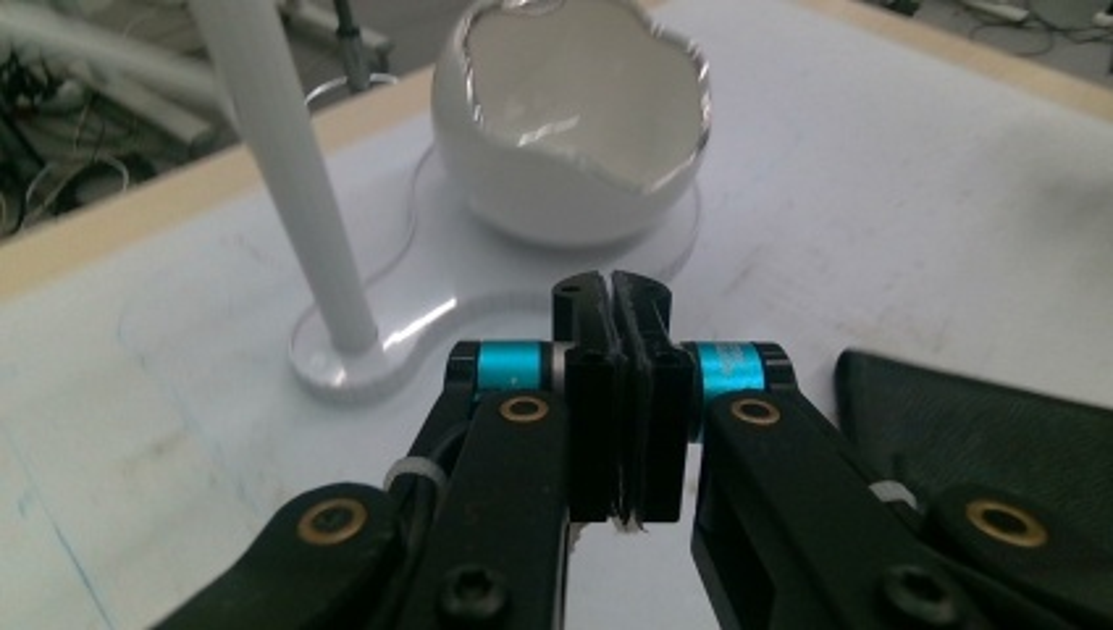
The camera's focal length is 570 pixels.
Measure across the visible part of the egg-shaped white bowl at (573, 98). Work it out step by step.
True size ~ 13.1 cm
Edge pixels: (434, 123), (710, 123)
Size in the image = 710 - 434 = 276 px
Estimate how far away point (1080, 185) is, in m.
0.390
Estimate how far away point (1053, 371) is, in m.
0.288
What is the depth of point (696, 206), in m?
0.333
